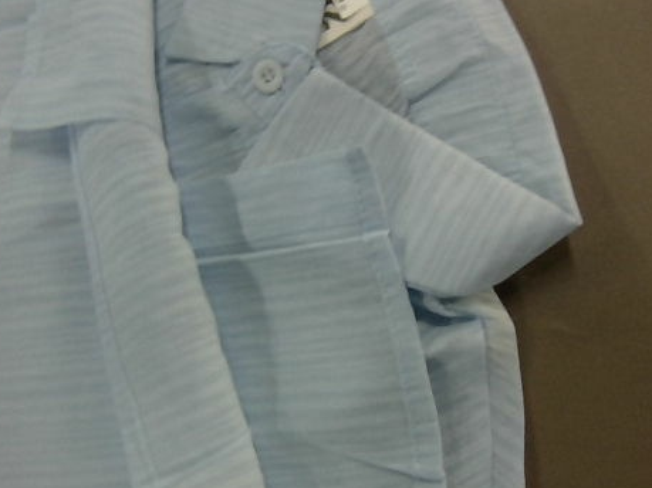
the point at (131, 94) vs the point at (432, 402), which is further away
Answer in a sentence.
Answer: Between the point at (432, 402) and the point at (131, 94), the one that lies farther from the camera is the point at (131, 94).
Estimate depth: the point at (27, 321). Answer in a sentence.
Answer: The point at (27, 321) appears at a camera distance of 25.0 cm.
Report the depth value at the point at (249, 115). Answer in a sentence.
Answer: Seen from the camera, the point at (249, 115) lies at a depth of 24.0 cm.
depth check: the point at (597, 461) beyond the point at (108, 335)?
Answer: no
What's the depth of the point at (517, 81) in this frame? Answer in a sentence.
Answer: Relative to the camera, the point at (517, 81) sits at a depth of 21.5 cm.
